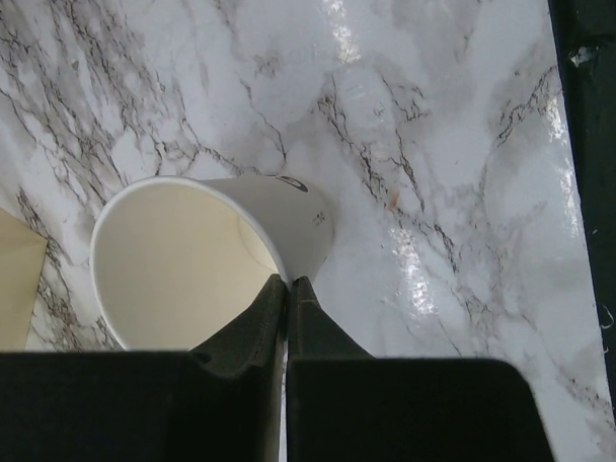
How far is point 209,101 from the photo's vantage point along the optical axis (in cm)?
24.7

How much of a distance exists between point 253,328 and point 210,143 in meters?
0.186

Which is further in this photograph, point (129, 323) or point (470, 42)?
point (470, 42)

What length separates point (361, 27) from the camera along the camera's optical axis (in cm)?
20.9

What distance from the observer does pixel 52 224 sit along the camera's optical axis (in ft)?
1.047

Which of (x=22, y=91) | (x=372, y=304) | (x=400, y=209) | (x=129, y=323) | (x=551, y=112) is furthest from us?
(x=22, y=91)

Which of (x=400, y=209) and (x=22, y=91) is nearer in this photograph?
(x=400, y=209)

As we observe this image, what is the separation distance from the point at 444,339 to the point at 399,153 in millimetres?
118

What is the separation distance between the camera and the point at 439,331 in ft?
0.799

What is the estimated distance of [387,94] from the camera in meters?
0.215

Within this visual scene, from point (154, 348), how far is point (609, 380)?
9.64 inches

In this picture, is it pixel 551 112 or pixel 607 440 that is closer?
pixel 551 112

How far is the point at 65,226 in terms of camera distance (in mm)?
316

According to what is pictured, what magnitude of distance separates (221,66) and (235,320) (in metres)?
0.188

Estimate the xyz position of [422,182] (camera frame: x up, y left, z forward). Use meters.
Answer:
(0.027, -0.064, 0.222)

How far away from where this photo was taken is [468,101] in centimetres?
20.4

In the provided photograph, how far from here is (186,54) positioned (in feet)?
0.798

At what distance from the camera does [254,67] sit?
23.2 cm

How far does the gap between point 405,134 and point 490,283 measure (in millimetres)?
98

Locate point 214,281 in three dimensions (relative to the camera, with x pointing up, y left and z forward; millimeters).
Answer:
(-27, 50, 211)

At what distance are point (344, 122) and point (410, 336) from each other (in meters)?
0.138

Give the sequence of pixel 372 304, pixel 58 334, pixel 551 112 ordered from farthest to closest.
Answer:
pixel 58 334 → pixel 372 304 → pixel 551 112

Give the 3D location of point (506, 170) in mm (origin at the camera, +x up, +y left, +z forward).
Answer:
(31, -104, 207)
